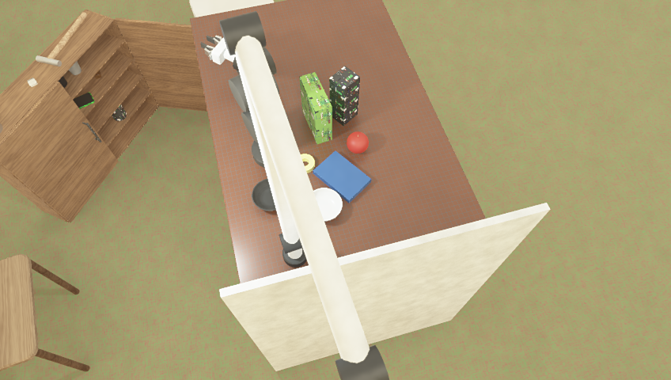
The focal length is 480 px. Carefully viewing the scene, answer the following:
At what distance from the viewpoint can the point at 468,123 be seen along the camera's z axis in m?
2.817

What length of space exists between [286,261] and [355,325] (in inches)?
30.42

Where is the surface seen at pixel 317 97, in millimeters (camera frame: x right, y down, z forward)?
(-59, -306, 1583)

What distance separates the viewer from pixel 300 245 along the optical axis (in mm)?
1389

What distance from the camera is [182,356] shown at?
2.185 meters

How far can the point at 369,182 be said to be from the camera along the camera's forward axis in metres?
1.635

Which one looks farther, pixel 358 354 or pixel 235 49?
pixel 235 49

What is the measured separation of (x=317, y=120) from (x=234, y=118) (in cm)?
36.5

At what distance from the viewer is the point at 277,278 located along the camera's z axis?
1132 millimetres

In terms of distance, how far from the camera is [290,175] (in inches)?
30.11

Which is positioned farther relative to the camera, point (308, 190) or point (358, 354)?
point (308, 190)

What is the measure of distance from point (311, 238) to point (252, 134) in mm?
869

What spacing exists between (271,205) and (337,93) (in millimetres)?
444

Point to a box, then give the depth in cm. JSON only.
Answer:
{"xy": [344, 95], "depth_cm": 161.1}

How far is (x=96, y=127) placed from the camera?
247.0 centimetres

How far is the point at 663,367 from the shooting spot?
2165mm

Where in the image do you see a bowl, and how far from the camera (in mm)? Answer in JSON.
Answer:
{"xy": [328, 203], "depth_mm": 1607}

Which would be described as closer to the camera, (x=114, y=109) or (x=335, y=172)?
(x=335, y=172)

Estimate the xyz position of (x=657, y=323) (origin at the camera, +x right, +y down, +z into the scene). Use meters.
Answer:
(1.530, 0.633, 2.261)
